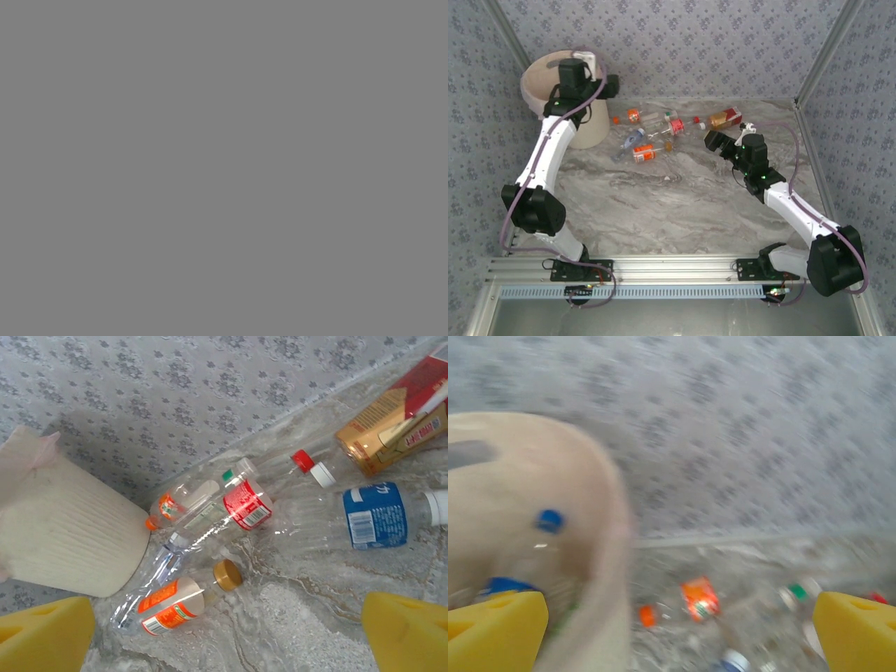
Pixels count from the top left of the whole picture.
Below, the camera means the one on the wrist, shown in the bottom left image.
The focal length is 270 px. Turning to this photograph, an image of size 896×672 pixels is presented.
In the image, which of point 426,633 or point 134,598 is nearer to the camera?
point 426,633

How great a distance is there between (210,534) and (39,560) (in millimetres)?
286

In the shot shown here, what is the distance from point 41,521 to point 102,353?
0.956 feet

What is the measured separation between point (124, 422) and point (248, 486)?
348 millimetres

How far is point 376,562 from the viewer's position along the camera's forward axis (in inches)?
10.72

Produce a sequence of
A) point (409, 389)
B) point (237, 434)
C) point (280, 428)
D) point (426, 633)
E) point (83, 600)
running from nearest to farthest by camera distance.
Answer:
point (426, 633)
point (83, 600)
point (409, 389)
point (280, 428)
point (237, 434)

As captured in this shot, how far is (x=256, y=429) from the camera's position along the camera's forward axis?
54.6 cm

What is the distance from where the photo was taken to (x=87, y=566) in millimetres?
495

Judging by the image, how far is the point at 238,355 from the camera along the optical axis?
0.429 m

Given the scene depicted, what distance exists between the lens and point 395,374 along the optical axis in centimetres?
37.2

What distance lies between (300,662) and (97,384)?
1.773ft

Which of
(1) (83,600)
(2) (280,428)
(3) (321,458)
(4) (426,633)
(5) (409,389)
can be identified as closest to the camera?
(4) (426,633)

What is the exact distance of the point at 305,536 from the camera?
13.46 inches

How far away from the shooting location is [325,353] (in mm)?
413

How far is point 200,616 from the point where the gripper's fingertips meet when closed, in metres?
0.326

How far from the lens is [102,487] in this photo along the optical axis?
539 millimetres

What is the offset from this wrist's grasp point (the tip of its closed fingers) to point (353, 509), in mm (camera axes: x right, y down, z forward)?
(115, -30, 153)

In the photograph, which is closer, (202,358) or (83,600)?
(83,600)

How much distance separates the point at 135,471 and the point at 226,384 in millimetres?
350

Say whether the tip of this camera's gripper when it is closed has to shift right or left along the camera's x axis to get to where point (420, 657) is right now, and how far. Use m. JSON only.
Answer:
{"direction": "right", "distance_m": 0.047}

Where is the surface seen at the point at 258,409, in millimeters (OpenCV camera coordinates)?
(63, -177, 510)

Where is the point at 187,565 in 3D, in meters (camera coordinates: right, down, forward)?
(-0.063, 0.104, 0.465)

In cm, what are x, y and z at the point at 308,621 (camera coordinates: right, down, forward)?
(8.8, 12.5, 28.8)

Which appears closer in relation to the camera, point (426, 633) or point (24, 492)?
point (426, 633)

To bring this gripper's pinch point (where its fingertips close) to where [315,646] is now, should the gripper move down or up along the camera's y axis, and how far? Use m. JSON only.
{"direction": "down", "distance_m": 0.108}

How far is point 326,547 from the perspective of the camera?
317 millimetres

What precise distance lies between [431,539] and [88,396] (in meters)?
0.581
